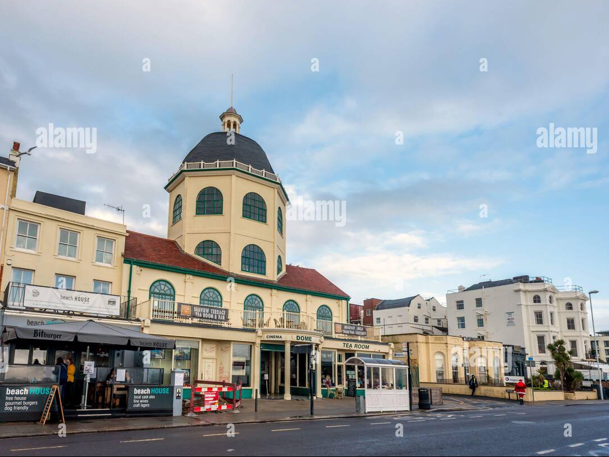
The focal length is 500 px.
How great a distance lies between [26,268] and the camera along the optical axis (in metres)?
22.8

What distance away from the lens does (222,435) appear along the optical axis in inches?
527

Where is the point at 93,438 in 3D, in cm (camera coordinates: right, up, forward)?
(-534, -531, 1275)

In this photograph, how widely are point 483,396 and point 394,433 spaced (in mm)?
24494

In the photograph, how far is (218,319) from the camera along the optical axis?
2554 centimetres

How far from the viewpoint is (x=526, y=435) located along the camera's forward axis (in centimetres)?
1355

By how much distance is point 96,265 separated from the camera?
24.9m

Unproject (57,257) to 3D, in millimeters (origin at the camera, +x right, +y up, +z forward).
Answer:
(-11606, -1350, 23794)

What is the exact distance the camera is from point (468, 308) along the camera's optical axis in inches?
2500

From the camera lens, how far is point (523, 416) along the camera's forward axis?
20276mm

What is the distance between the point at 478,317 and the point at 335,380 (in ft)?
124

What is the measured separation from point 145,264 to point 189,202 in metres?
6.76

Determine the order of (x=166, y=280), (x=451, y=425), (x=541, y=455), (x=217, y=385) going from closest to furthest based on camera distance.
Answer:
(x=541, y=455), (x=451, y=425), (x=217, y=385), (x=166, y=280)

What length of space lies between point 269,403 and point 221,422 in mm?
8112

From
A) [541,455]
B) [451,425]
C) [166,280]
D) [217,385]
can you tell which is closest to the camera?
[541,455]

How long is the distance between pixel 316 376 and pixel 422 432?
15319mm

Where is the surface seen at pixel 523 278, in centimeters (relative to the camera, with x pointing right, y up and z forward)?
(2786, -637, 6319)

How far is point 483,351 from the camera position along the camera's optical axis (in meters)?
45.5

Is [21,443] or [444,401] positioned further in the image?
[444,401]

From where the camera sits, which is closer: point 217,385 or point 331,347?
point 217,385

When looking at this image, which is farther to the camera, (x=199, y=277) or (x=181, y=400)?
(x=199, y=277)

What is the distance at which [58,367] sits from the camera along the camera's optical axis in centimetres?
1697

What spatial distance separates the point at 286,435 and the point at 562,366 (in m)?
33.4
